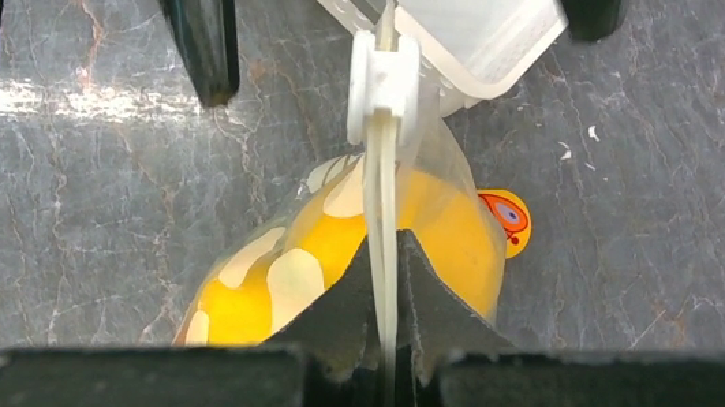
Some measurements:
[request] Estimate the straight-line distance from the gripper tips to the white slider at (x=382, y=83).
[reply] 6.2cm.
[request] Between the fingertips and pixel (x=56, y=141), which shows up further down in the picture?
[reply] The fingertips.
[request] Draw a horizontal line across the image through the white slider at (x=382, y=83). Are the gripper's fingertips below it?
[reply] Yes.
